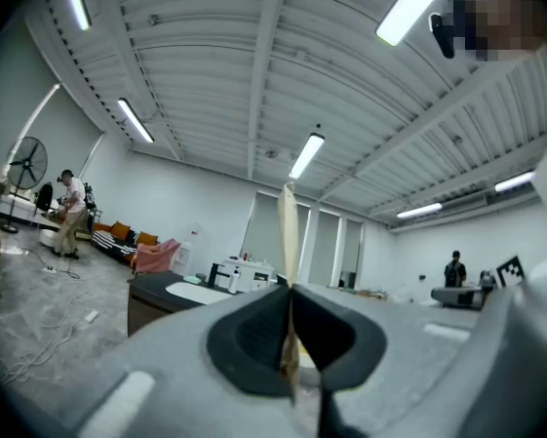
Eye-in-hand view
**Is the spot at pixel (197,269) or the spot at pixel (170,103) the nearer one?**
The spot at pixel (170,103).

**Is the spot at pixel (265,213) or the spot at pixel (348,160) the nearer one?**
The spot at pixel (348,160).

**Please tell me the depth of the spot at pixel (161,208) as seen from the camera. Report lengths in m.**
3.06 meters.

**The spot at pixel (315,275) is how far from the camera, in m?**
3.52 meters.

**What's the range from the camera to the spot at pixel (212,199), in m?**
3.37 meters.

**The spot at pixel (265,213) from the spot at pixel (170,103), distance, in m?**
2.93 meters.

